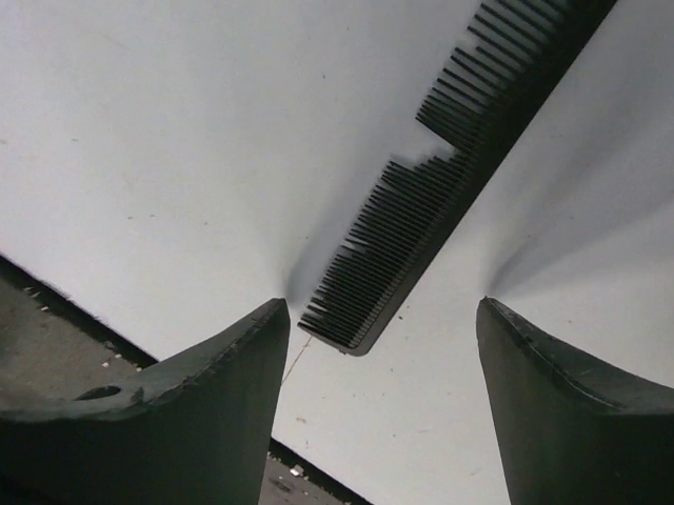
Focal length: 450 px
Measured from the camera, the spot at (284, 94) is 12.2 centimetres away.
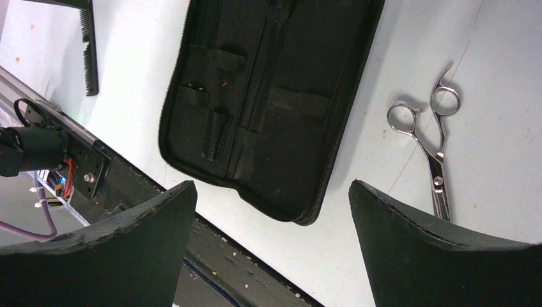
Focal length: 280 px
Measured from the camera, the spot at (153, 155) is 36.3 centimetres away.
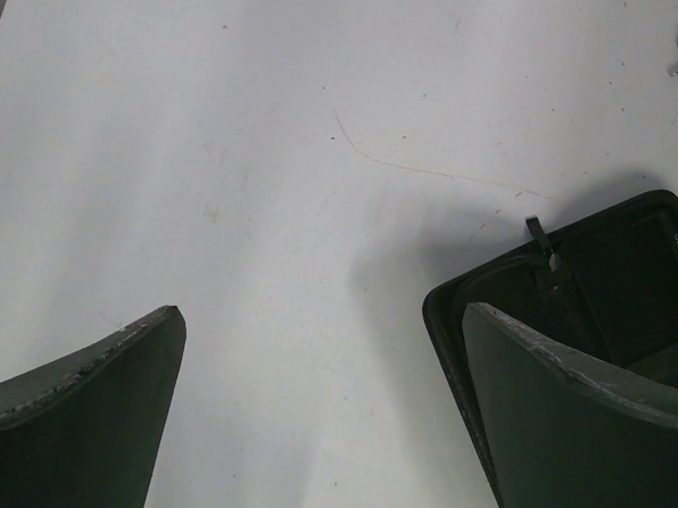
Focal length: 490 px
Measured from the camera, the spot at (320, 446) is 31.3 centimetres away.
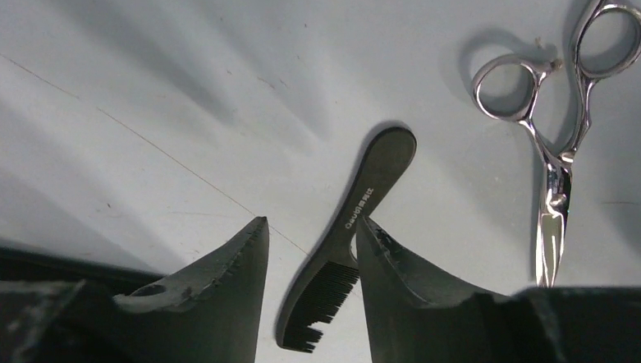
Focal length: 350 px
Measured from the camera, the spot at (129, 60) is 15.3 centimetres away.
